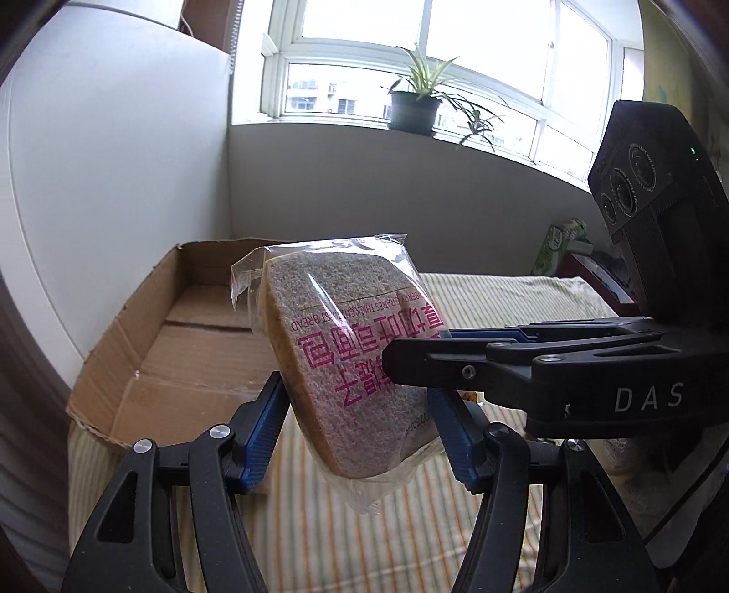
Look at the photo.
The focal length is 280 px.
Point (x=403, y=319) sits 12.5 centimeters from the camera.
The camera depth at point (x=409, y=320) is 12.7 centimeters.
The camera sees point (x=261, y=196) at a depth of 68.9 centimeters.
Compared with point (x=293, y=159), point (x=573, y=144) is farther from the lens by 67.1 centimeters.
